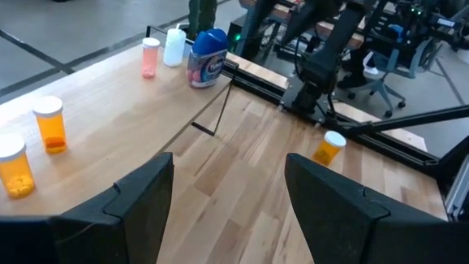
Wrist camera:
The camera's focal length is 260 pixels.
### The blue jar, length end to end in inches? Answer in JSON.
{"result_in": 3.9}

